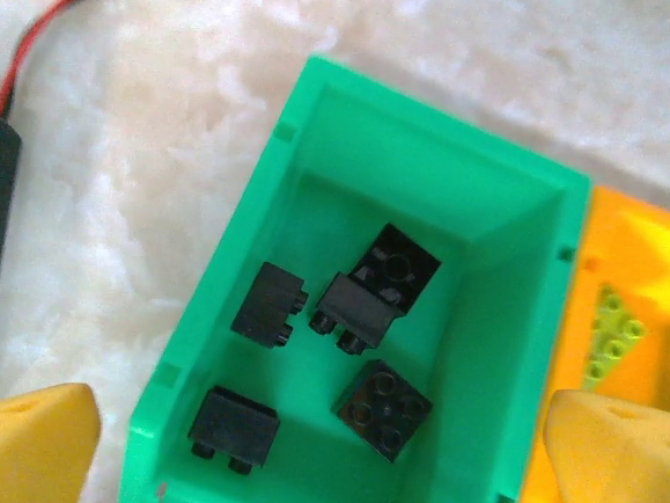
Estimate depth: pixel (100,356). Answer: About 0.203 metres from the camera.
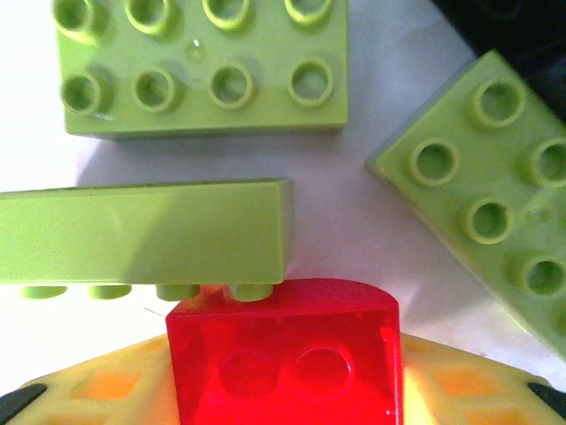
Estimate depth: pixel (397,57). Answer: About 0.087 metres from the camera.
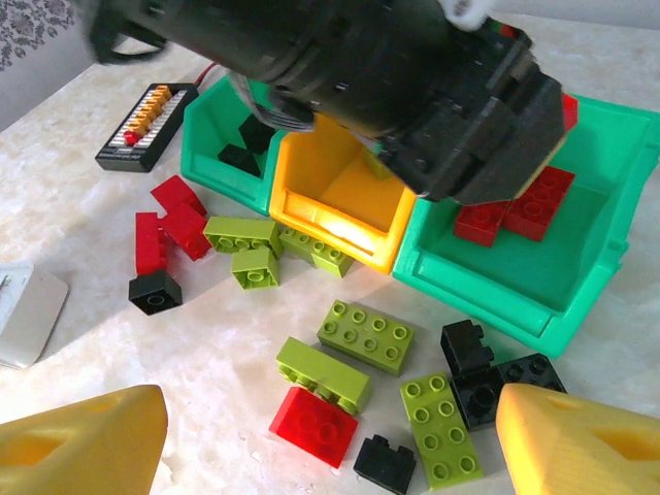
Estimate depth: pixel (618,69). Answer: About 0.424 metres from the camera.
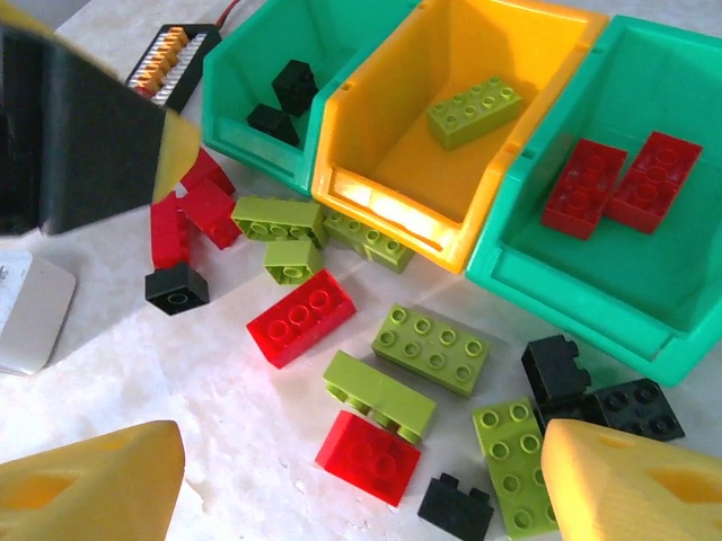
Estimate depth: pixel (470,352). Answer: About 0.254 metres from the camera.
